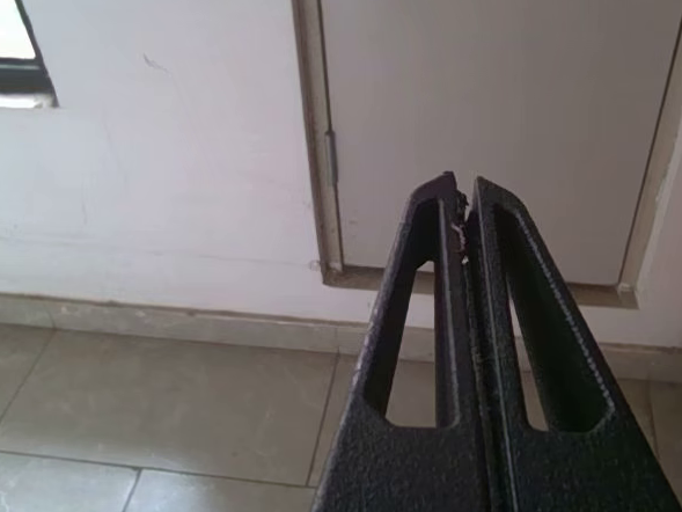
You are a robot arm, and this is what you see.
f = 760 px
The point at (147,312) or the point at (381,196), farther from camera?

the point at (147,312)

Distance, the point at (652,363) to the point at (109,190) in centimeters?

around 104 centimetres

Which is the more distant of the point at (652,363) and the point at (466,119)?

the point at (652,363)

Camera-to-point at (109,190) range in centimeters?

around 135 centimetres

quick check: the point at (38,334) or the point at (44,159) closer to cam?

the point at (44,159)

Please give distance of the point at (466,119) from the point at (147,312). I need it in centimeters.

around 77 centimetres

